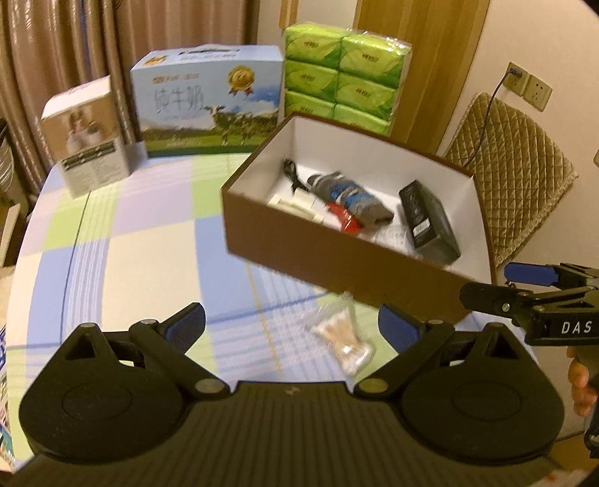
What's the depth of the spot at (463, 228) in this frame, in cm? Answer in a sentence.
From the viewpoint of this photo, the spot at (463, 228) is 40.1 centimeters away.
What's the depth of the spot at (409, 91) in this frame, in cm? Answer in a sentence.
From the viewpoint of this photo, the spot at (409, 91) is 69.4 centimeters away.
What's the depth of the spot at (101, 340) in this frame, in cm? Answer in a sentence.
From the viewpoint of this photo, the spot at (101, 340) is 7.1 centimeters away.
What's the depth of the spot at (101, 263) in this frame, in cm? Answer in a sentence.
From the viewpoint of this photo, the spot at (101, 263) is 34.8 centimeters away.
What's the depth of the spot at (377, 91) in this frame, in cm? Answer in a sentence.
From the viewpoint of this photo, the spot at (377, 91) is 49.8 centimeters away.
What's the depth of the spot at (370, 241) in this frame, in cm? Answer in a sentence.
From the viewpoint of this photo, the spot at (370, 241) is 27.3 centimeters away.
